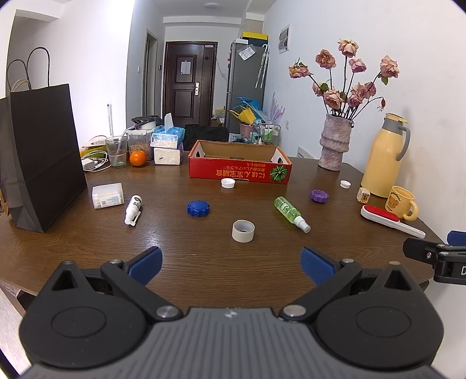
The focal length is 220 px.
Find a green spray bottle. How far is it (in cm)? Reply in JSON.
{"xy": [290, 213], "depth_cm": 50.2}
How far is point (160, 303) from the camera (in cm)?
6.3
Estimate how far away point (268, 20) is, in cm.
264.4
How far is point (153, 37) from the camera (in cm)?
313.2
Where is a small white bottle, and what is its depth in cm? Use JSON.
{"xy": [133, 210], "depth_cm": 45.5}
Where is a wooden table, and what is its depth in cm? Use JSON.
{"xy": [204, 280], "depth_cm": 33.8}
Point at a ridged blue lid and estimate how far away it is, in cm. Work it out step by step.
Location: (198, 208)
Endpoints: (186, 208), (209, 208)
Size in pixels = 209 - 186 = 23 px
Physical size ~ 5.4 cm
Distance from the camera = focal length * physical size / size in pixels = 220 * 5.4 / 23 = 51.7 cm
